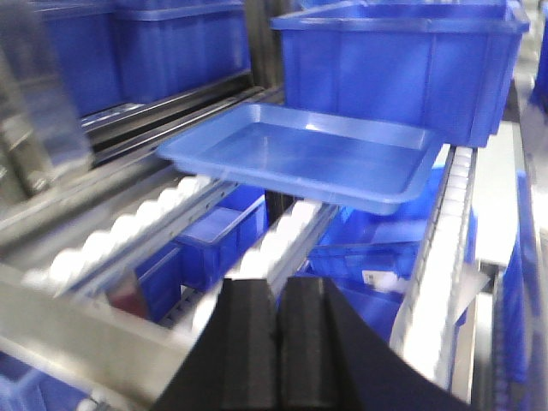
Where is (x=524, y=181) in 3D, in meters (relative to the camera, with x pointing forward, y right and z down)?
(0.496, 0.291, -0.011)

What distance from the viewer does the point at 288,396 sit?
77mm

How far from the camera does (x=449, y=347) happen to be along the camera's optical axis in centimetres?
29.2

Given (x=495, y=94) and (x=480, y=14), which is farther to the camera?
(x=480, y=14)

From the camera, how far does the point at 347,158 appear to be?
1.820ft

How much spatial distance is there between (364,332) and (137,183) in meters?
0.462

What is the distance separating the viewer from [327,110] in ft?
2.244

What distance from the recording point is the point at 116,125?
636mm

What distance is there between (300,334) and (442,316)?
25.2cm

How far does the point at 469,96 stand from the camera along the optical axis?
0.568 metres

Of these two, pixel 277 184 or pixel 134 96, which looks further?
pixel 134 96

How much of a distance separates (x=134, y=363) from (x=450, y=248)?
28.2cm

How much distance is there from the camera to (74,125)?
1.507 ft

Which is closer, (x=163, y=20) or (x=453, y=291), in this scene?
(x=453, y=291)

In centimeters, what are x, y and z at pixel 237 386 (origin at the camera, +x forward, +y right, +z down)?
(7.5, -0.6, 3.4)

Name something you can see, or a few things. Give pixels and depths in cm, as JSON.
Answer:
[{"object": "blue tray", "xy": [295, 153], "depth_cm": 57.1}]

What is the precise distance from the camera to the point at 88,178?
1.592 ft

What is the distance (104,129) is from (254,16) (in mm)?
339
